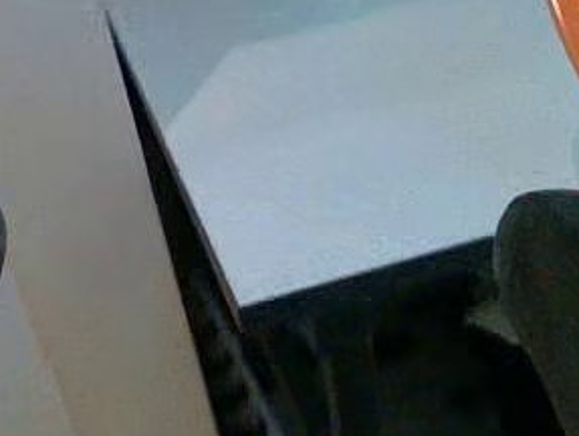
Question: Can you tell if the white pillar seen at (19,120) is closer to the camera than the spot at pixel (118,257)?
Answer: yes

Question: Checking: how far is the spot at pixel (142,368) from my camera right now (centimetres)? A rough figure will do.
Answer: 55cm

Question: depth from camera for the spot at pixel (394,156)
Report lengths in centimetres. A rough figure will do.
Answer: 41cm

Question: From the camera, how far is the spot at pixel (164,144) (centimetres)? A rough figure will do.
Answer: 46cm

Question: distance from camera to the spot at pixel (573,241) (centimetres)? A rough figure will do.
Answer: 9cm

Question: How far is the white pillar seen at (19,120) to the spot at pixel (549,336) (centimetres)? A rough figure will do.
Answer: 38cm

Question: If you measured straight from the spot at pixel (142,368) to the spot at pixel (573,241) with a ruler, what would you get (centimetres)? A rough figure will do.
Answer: 49cm

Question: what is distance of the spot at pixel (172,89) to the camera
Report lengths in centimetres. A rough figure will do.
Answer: 52cm

